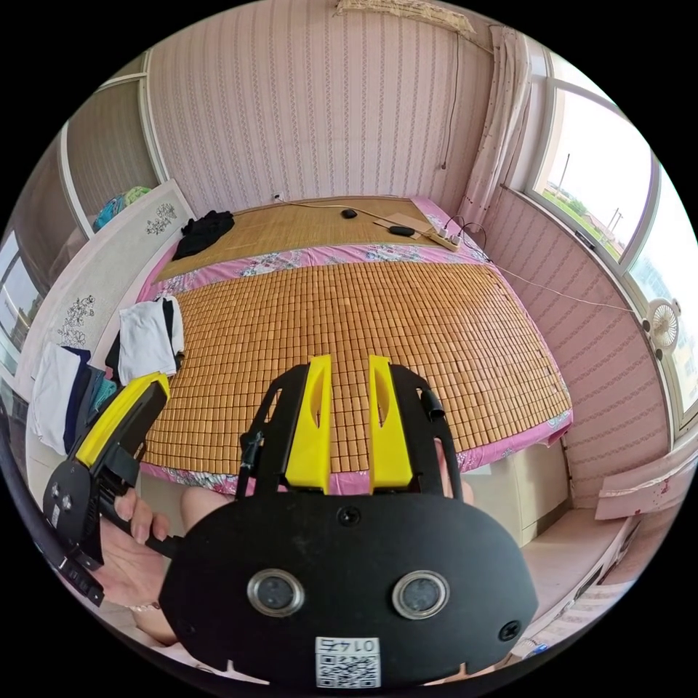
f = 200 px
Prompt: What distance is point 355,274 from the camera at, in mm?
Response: 863 mm

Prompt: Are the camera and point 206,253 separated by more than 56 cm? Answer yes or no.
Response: yes

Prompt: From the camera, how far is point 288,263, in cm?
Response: 91.6 cm

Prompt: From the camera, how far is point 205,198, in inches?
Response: 47.4 in

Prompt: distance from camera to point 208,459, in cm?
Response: 47.1 cm

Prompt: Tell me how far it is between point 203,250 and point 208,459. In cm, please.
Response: 132.1 cm

